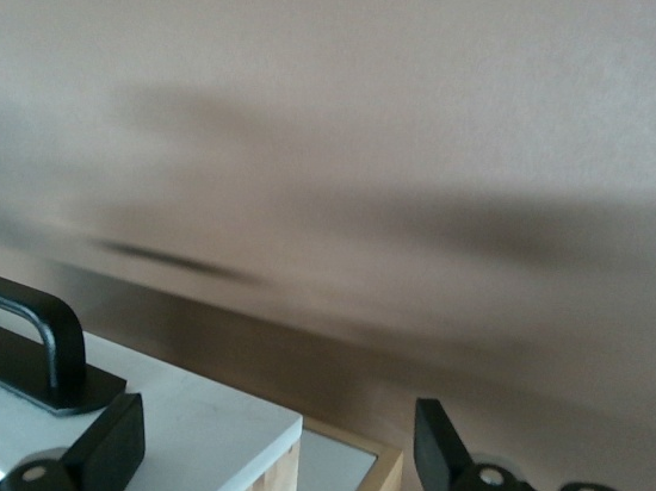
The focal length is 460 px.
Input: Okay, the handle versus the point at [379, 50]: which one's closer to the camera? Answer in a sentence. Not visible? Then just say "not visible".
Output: The handle is closer.
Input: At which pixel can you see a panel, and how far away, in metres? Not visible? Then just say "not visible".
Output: [169, 418], 0.167 m
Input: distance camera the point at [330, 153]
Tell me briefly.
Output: 0.276 m from the camera.
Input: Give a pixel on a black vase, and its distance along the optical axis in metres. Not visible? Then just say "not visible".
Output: not visible
